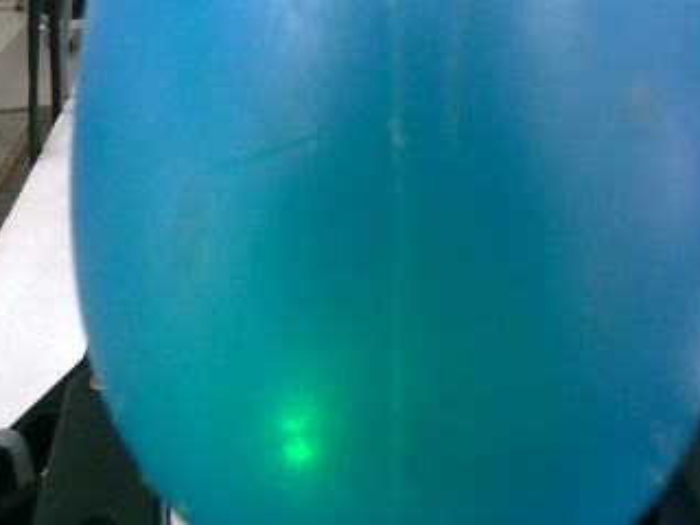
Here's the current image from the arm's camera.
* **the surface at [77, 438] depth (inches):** 2.5
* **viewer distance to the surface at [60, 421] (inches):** 2.6
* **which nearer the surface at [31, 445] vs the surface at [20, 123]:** surface at [31, 445]
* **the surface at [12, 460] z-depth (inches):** 2.7
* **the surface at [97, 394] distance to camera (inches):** 2.8
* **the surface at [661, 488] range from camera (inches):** 2.7
